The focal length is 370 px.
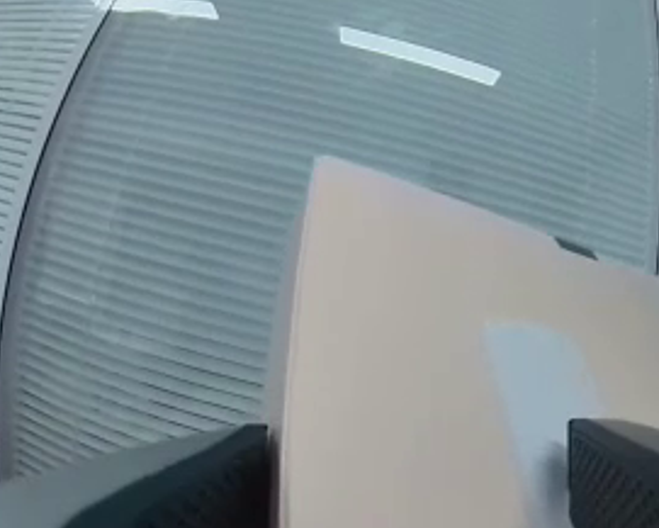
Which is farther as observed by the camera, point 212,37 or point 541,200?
point 212,37

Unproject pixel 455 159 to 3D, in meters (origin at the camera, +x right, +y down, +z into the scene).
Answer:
(0.193, -0.166, 0.536)

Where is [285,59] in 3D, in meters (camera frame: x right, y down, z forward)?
(-0.084, -0.332, 0.570)

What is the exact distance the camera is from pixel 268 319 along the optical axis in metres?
0.541

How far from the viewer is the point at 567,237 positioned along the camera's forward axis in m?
0.507

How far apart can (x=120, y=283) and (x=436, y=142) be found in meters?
0.535

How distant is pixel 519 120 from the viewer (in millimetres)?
531

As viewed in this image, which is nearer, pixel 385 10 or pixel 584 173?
pixel 584 173

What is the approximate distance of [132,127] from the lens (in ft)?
1.904

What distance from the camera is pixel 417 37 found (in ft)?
1.825

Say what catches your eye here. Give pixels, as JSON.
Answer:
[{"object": "folder", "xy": [431, 336]}]

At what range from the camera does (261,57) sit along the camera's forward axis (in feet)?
1.880

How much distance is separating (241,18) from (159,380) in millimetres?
600

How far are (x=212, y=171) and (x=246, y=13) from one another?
29.3 centimetres

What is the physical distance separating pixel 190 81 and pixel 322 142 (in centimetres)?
25.0

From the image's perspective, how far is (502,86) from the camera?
538 millimetres

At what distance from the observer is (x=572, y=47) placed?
0.531m

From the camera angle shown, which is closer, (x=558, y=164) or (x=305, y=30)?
(x=558, y=164)
